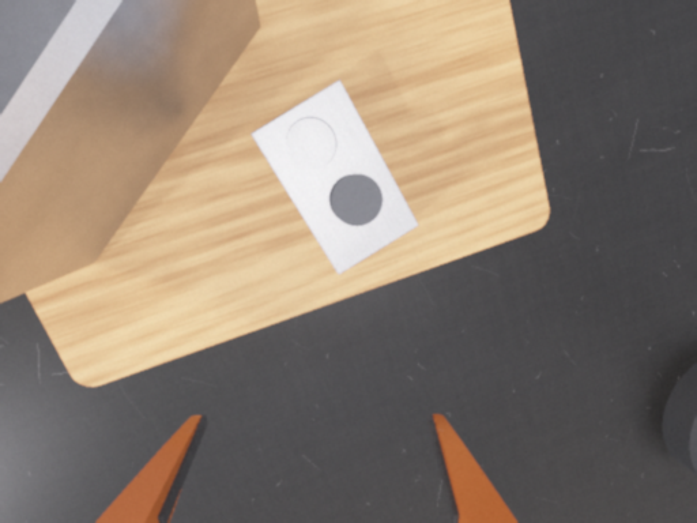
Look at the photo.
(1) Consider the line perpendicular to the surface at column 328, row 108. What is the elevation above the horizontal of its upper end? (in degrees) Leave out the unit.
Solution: 90
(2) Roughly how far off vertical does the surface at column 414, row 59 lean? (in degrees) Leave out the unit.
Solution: 90
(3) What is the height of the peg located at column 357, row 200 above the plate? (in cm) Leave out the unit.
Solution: 1.2
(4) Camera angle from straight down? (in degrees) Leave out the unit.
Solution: 14
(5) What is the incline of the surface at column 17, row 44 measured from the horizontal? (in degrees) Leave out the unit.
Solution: 0
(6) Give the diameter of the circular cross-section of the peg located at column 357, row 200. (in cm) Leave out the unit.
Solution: 2.2
